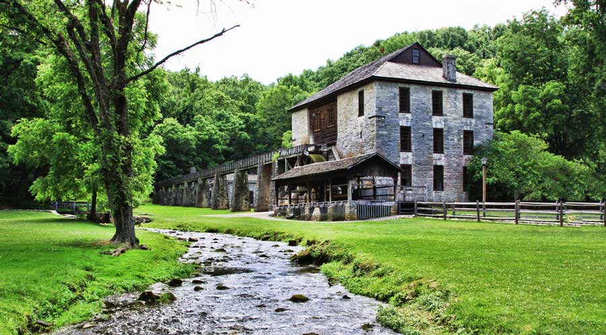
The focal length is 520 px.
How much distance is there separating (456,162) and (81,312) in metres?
36.5

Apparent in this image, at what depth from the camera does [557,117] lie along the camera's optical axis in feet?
147

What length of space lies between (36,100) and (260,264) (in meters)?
34.1

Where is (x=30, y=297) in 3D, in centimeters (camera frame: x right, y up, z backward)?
(-458, -219, -883)

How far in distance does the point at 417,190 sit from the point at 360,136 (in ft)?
20.0

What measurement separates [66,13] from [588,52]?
4077 cm

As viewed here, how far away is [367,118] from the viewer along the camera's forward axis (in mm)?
40188

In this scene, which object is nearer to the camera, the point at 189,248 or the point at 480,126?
the point at 189,248

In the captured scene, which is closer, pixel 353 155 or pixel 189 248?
pixel 189 248

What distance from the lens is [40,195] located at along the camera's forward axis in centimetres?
2630

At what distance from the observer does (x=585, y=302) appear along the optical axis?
770 centimetres

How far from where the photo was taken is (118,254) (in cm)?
1462

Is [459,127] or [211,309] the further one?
[459,127]

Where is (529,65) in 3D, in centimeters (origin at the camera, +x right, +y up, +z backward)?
(2061, 928, -4772)

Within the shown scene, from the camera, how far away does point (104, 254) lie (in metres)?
14.5

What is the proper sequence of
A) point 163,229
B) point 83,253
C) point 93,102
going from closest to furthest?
point 83,253 < point 93,102 < point 163,229

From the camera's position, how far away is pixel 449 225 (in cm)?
2478

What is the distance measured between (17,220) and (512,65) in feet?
137

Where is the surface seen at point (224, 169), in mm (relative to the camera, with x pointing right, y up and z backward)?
(-8954, -192, -59875)

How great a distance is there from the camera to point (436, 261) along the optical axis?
1202 cm

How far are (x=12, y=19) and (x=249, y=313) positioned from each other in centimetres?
1197

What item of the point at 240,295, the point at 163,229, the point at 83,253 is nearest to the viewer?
the point at 240,295

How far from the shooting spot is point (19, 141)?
25.0m
